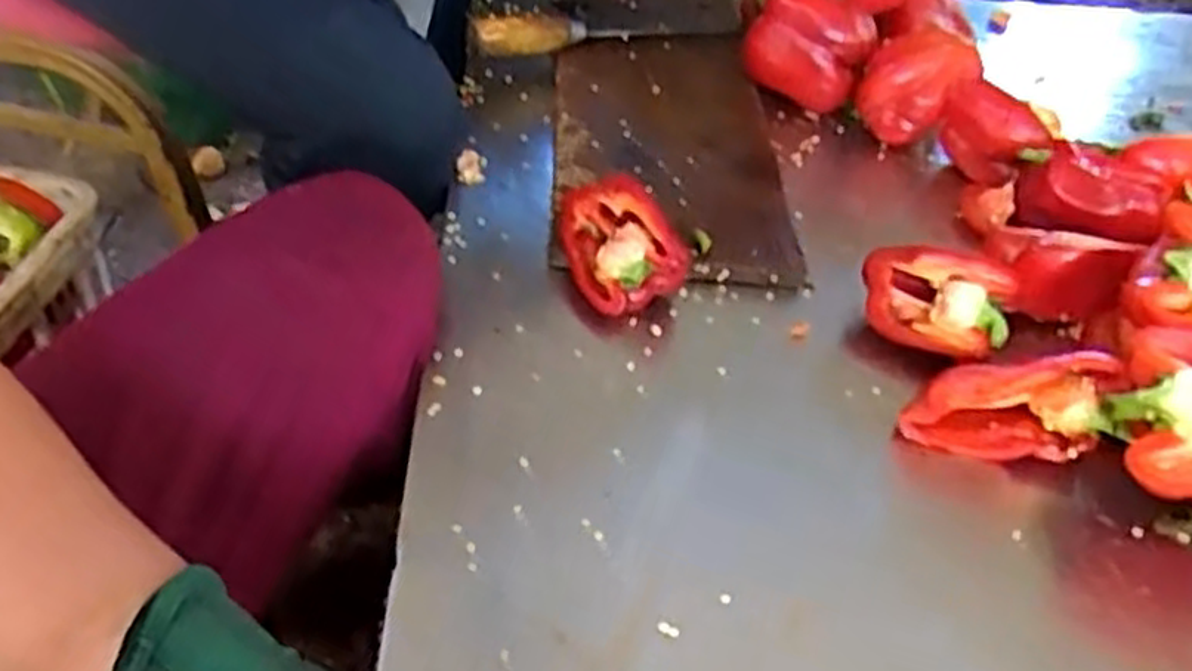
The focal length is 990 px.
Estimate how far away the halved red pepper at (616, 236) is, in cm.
61.4
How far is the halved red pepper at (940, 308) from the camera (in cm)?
59.6
